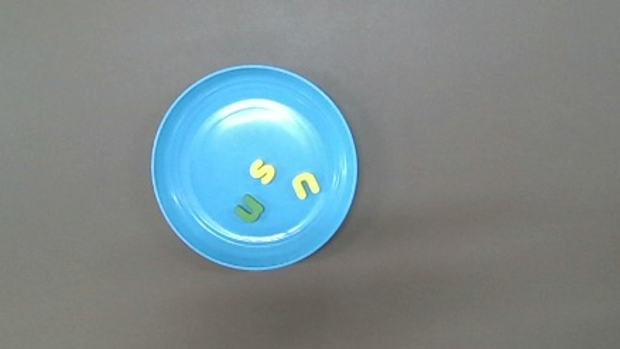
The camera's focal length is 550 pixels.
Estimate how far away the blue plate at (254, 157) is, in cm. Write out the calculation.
True size ~ 19.8 cm
Edge pixels: (181, 95), (327, 240)
Size in pixels = sqrt((327 - 181)**2 + (240 - 95)**2) = 206 px
Distance from the camera = focal length * true size / size in pixels = 550 * 19.8 / 206 = 52.9 cm
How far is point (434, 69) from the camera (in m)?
0.534
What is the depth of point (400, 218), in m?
0.549
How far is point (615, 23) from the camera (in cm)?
52.4
